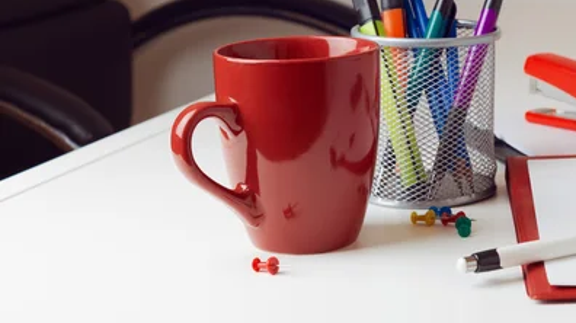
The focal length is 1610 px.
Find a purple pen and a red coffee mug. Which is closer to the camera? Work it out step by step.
Purple pen: pixel (466, 96), depth ≈ 92.7 cm
Red coffee mug: pixel (293, 138), depth ≈ 82.7 cm
Compare the depths: 82.7 < 92.7
Closer to the camera: red coffee mug
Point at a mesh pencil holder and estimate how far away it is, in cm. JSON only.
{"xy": [435, 120], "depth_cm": 92.0}
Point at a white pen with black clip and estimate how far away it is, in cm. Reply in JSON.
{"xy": [565, 245], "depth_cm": 82.0}
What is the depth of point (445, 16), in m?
0.930
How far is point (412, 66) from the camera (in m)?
0.917
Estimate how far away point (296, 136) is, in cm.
82.7
